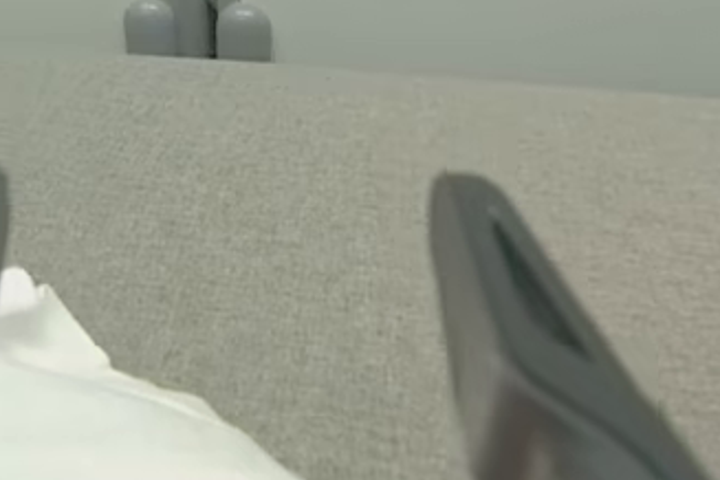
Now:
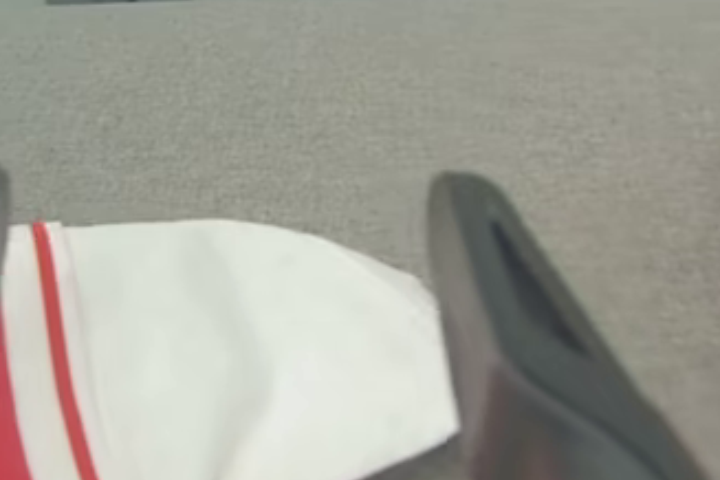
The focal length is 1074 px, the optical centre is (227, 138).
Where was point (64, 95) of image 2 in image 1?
[181, 162]
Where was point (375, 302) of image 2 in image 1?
hidden
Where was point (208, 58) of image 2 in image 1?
[325, 136]
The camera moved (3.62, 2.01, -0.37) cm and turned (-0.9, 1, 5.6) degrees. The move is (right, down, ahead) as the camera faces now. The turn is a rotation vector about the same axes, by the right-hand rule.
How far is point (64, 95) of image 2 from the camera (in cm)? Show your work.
In image 1: (181, 162)
Lens distortion: small
Corrected for the turn = (181, 162) rotated by (0.9, -1, -5.6) degrees = (164, 150)
Disparity in x = 164 - 64 = 100 px
Pixels from centre = 164 - 227 = -63 px
Depth = (focal length * move right - pixels from centre * move ahead) / disparity = (1074 * 3.62 - (-63) * (-0.37)) / 100 = (3887.88 - 23.31) / 100 = 3864.57 / 100 = 38.6 cm
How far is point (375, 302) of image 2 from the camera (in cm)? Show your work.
In image 1: hidden, so can't triangulate
Depth by eye ≈ 25.0 cm
